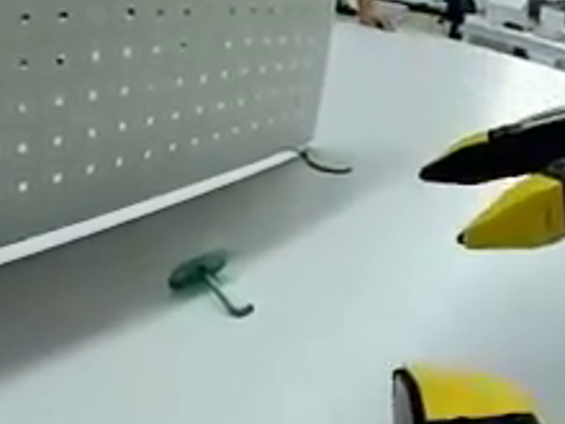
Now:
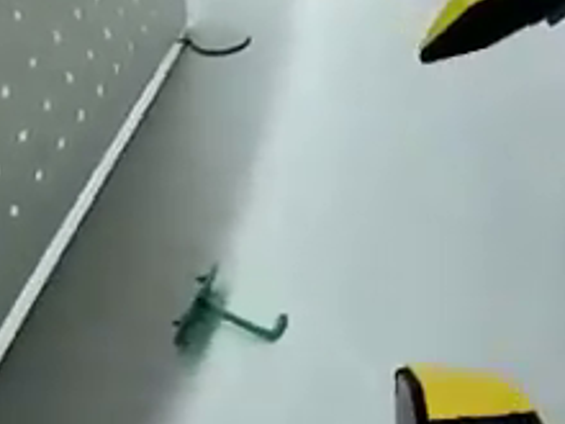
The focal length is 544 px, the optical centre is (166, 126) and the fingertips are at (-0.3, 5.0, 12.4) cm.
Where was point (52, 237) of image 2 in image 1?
[113, 210]
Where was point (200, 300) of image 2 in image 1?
[201, 270]
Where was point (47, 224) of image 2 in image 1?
[112, 201]
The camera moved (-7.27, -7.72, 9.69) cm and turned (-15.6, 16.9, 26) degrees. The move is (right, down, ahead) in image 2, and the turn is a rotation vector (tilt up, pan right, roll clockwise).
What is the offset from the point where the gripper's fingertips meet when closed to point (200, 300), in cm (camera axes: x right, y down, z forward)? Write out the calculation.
Match in image 1: (201, 270)
Lens distortion: small
With the camera's turn undone = (201, 270) rotated by (15.6, -16.9, -26) degrees = (70, 130)
Shift in y = 130 − 300 = -170 px
Pixels from centre = 130 − 126 = 4 px
Depth = (focal length × move down − pixels from centre × move ahead) / shift = (544 × (-7.72) − 4 × 9.69) / (-170) = (-4199.68 − 38.76) / (-170) = -4238.44 / (-170) = 24.9 cm
Right of the camera ≈ 1.6 cm
Down from the camera ≈ 8.3 cm
From the fingertips = (right, down, depth) − fingertips = (1.6, 8.3, 24.9) − (-0.3, 5.0, 12.4) = (1.9, 3.3, 12.5) cm
Between the fingers? no
